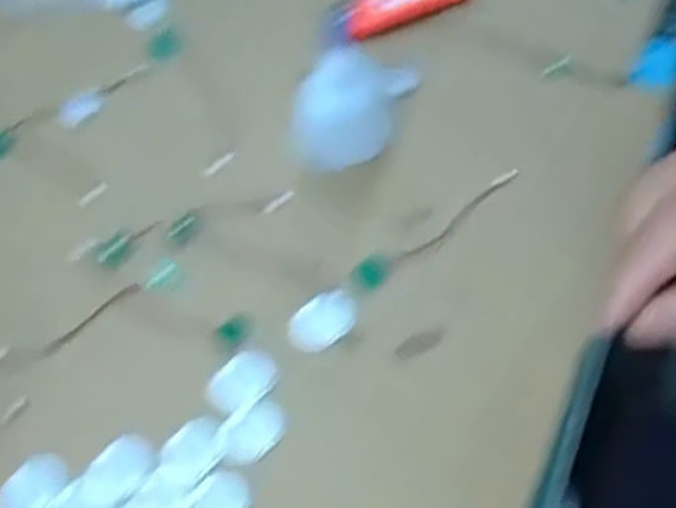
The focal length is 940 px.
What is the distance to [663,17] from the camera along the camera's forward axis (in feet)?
1.656

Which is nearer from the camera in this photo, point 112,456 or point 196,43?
point 112,456

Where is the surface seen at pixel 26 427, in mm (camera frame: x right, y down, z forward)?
(-140, 78, 429)

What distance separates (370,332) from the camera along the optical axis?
437 millimetres

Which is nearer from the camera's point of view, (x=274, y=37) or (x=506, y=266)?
(x=506, y=266)

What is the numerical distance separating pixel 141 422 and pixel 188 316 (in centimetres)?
5.3

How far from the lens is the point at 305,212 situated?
1.528ft

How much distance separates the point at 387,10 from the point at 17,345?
0.251m

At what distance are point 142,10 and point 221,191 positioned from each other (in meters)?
0.121

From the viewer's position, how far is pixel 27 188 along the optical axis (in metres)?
0.480

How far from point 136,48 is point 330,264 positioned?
16.4 cm

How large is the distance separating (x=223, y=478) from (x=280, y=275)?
0.100 m

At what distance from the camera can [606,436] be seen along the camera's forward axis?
575 millimetres

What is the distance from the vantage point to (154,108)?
491 millimetres

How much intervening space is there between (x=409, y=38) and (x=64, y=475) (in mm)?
277

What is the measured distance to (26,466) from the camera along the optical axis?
0.421m

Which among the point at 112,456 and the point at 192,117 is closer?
the point at 112,456

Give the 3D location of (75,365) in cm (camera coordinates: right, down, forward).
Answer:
(-12.1, 5.1, 44.0)

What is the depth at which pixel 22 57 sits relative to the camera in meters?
0.502

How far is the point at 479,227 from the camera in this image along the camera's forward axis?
17.80 inches

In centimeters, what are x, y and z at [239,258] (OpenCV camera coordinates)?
(-4.8, 0.2, 46.0)
